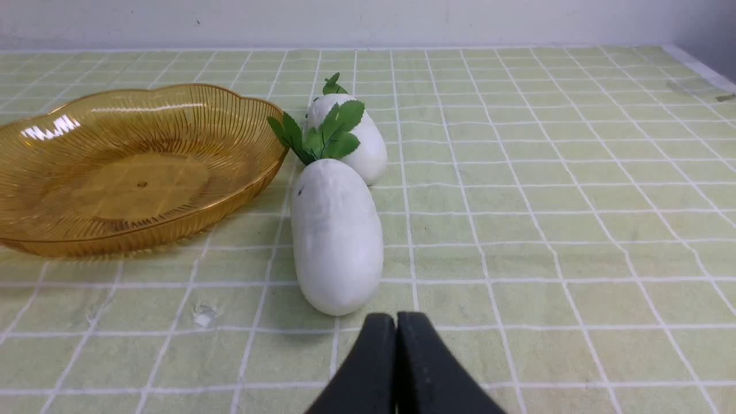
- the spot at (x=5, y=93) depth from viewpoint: 0.60m
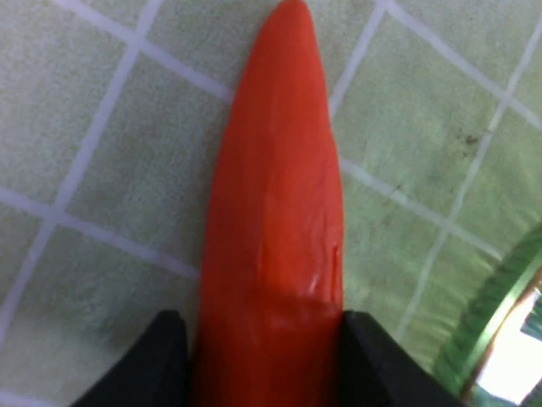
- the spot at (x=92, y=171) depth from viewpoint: 0.11m
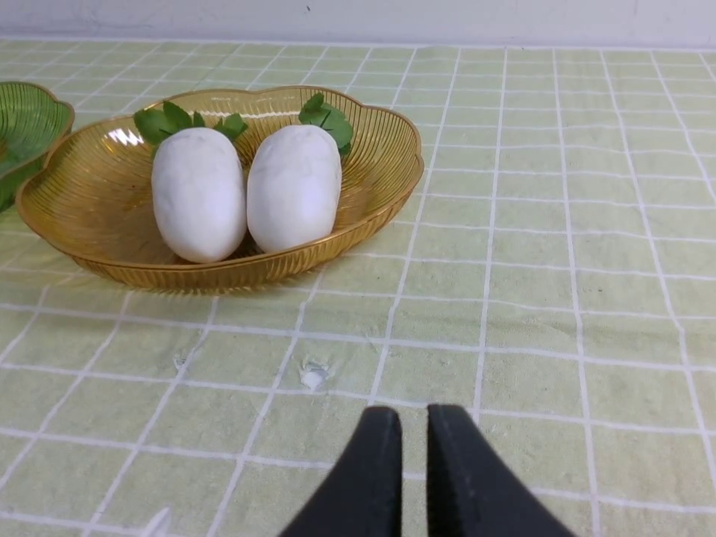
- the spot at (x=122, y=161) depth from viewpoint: 0.49m
